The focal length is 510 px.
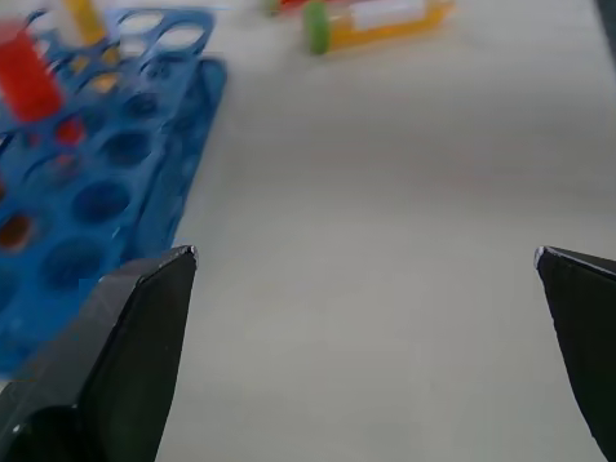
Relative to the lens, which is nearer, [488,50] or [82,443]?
[82,443]

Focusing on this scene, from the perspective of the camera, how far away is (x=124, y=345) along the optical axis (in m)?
0.069

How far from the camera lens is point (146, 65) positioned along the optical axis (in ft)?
1.011

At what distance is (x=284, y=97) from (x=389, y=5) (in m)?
0.104

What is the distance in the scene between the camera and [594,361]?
0.081 metres

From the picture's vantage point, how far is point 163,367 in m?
0.083

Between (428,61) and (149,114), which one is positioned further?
(428,61)

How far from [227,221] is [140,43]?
0.444 ft

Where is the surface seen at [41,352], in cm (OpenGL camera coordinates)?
(-3.4, -1.6, -6.5)

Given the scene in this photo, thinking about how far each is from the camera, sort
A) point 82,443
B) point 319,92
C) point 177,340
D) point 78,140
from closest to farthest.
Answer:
1. point 82,443
2. point 177,340
3. point 78,140
4. point 319,92

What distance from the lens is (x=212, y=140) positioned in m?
0.332

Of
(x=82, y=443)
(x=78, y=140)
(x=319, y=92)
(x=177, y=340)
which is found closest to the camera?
(x=82, y=443)

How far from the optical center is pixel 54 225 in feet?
0.762

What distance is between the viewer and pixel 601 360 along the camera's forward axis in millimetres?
79

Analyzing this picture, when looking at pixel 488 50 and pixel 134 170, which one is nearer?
pixel 134 170

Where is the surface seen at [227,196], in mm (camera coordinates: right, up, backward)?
(-47, 20, -299)

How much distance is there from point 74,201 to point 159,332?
0.600ft

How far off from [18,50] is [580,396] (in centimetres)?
28.3

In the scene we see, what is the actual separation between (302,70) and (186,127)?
10.6 centimetres

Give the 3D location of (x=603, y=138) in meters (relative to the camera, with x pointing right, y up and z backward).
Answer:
(0.177, 0.056, -0.297)

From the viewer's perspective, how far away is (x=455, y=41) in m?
0.374

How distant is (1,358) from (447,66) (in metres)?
0.317

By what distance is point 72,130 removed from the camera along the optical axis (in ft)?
0.899
